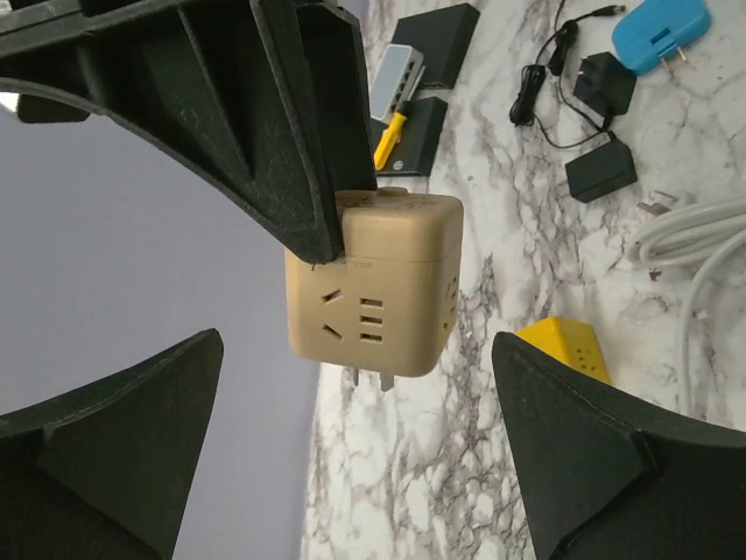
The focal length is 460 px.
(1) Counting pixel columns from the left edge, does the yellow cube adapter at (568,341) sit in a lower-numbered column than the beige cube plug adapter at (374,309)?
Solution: no
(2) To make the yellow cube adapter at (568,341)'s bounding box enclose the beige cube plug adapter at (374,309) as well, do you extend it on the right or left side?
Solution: left
